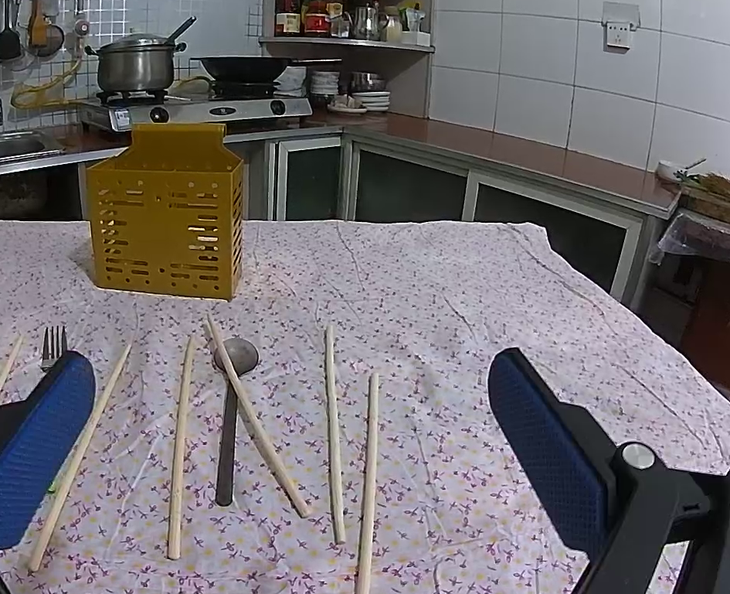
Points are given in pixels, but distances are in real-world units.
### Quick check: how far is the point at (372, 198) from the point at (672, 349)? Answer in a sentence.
The estimated distance from the point at (672, 349) to the point at (372, 198) is 131.8 centimeters.

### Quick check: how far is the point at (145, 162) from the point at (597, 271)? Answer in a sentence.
The estimated distance from the point at (597, 271) to the point at (145, 162) is 109.9 centimeters.

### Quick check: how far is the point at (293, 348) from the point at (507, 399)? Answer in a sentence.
The estimated distance from the point at (507, 399) to the point at (293, 348) is 31.8 centimeters.

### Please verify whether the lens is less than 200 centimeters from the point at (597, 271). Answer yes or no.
yes

